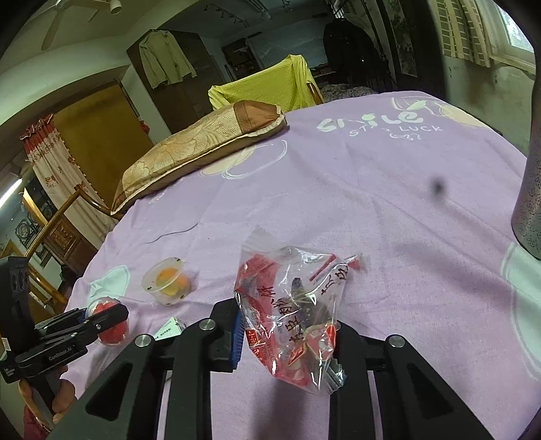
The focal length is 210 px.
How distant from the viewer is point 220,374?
0.445 ft

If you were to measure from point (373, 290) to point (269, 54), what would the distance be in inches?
206.52

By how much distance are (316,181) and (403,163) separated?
126 mm

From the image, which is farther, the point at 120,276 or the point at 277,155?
the point at 277,155

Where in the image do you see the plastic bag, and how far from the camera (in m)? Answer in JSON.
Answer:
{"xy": [294, 317], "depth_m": 0.081}

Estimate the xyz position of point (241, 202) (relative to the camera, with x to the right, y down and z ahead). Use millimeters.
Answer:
(-44, -26, 320)

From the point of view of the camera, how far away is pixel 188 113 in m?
2.035

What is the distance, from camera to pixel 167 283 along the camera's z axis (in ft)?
0.646

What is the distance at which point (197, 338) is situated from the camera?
2.66 inches

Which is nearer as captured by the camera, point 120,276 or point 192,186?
point 120,276

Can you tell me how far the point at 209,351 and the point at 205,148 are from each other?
525 millimetres

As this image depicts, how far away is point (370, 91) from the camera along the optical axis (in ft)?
6.103

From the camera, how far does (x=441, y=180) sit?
0.192 meters

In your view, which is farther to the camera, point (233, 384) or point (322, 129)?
point (322, 129)

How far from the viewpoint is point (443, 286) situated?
117 millimetres

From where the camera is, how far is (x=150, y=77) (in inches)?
64.56

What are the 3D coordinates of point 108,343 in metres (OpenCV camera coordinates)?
(-0.167, 0.123, 0.144)

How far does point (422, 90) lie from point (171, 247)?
70.49 inches
